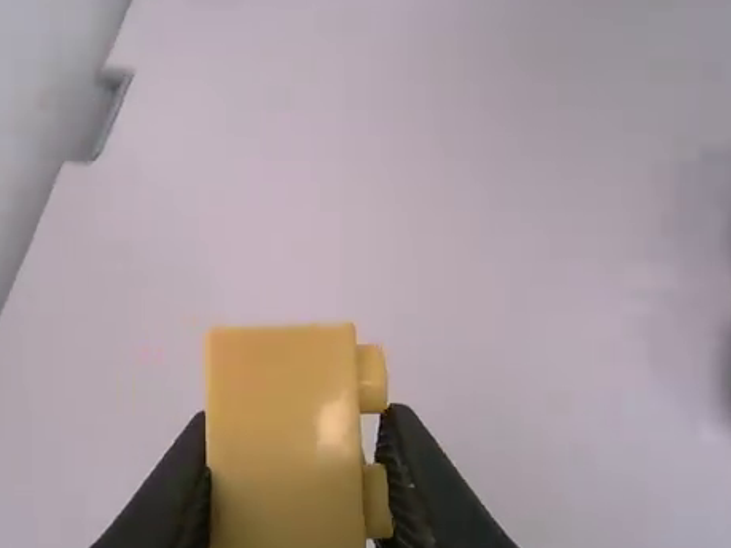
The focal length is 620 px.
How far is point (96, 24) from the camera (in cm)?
42.5
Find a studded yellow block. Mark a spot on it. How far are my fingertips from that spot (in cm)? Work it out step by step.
Where the fingertips would meet: pixel (308, 443), depth ≈ 9.5 cm
Studded yellow block: pixel (297, 499), depth ≈ 7.7 cm
Forward = object depth - fingertip depth = 7.7 - 9.5 = -1.8 cm
Right of the fingertips ≈ -0.1 cm
Down from the fingertips ≈ 0.0 cm
Straight-line distance = √(forward² + right² + down²) = √((-1.8)² + (-0.1)² + 0.0²) = 1.8 cm
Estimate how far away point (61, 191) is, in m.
0.391
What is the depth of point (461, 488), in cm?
6.7
